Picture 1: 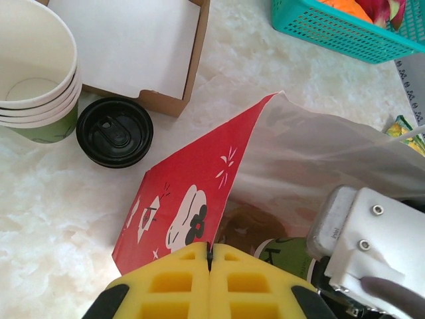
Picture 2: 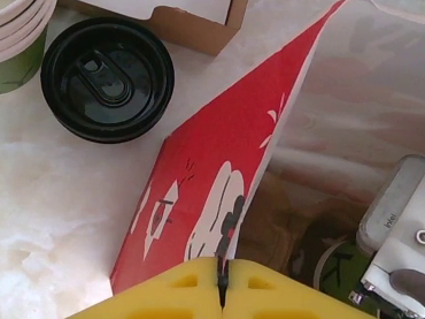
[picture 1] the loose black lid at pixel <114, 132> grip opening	9.0 centimetres
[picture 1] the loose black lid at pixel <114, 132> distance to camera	33.3 centimetres
